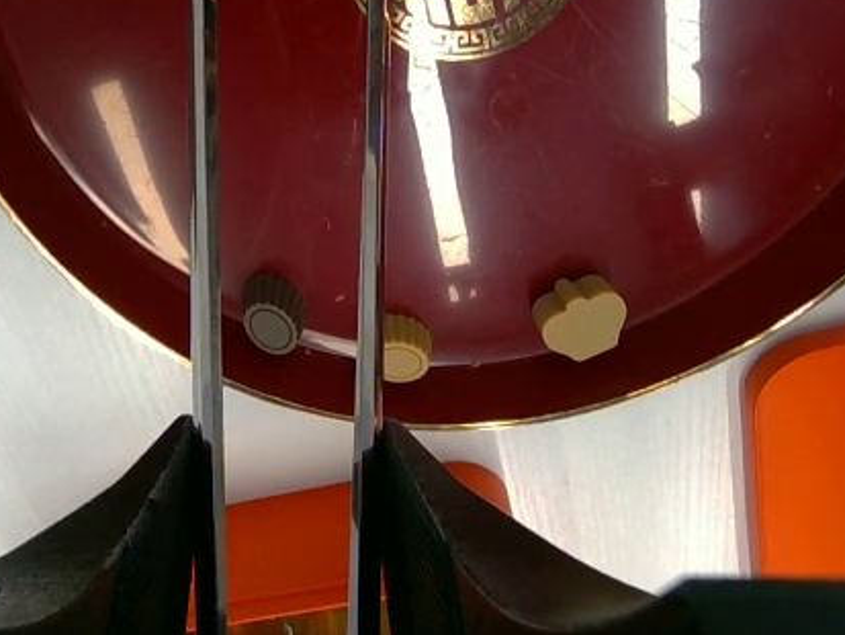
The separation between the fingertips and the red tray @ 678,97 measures 16.6 centimetres.
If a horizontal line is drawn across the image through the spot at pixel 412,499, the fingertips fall above it.
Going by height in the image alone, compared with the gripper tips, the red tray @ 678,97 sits higher.
